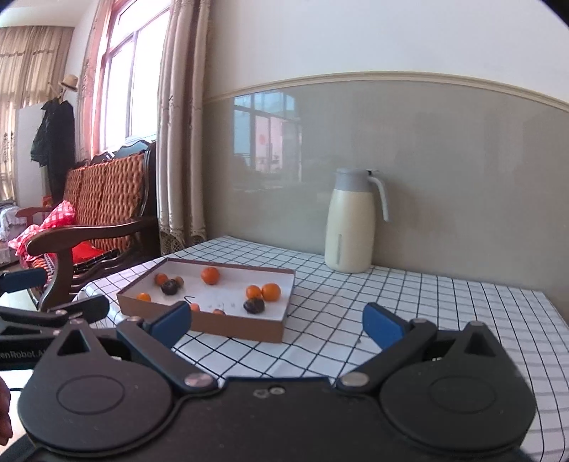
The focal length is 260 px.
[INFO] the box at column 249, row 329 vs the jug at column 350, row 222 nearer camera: the box
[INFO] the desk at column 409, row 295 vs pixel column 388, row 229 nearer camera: the desk at column 409, row 295
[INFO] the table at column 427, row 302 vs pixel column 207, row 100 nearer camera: the table at column 427, row 302
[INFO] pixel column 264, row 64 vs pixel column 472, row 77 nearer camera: pixel column 472, row 77
